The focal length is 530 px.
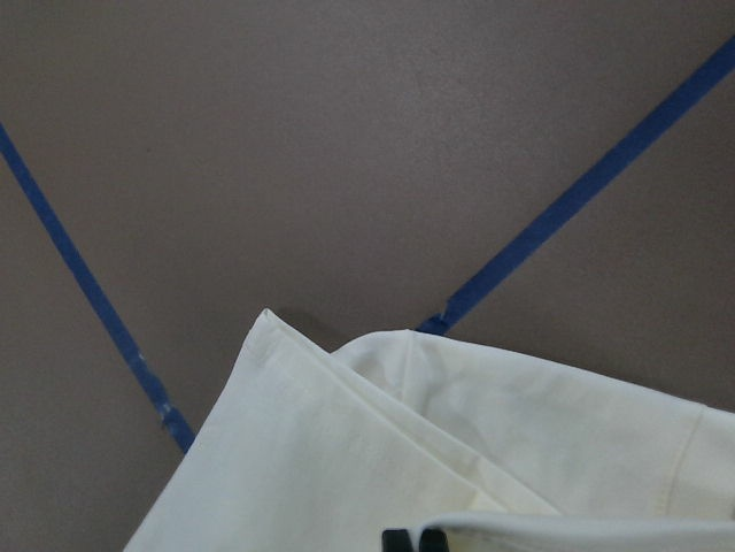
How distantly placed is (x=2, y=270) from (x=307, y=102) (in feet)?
0.700

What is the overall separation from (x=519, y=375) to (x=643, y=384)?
0.149 ft

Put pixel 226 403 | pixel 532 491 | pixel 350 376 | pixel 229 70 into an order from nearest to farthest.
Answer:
pixel 532 491, pixel 350 376, pixel 226 403, pixel 229 70

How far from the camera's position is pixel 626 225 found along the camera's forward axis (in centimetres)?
21.5

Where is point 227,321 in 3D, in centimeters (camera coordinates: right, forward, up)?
(-7.0, 26.5, -2.3)

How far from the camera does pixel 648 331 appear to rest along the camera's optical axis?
0.672 feet

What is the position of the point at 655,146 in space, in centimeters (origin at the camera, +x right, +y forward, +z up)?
(11.8, 21.8, 5.2)

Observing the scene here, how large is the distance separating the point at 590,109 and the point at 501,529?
6.80 inches

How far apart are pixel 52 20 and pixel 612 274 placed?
38.1 cm

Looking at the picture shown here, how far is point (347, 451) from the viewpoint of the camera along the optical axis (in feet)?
0.748

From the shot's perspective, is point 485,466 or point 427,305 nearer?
point 485,466

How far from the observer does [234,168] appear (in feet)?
0.929

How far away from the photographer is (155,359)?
274 mm

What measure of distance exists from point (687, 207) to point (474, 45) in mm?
120

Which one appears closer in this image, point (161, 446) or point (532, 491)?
point (532, 491)

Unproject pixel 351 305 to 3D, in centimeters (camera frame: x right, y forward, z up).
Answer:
(-0.8, 24.6, -1.4)

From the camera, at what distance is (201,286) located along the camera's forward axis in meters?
0.274

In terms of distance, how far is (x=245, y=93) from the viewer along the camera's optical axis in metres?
0.291

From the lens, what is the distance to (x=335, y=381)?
0.237 meters

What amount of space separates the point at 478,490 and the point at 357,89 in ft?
0.639

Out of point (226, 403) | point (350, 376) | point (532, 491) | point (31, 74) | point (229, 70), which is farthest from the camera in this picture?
point (31, 74)

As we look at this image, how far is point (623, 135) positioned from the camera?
0.733 ft
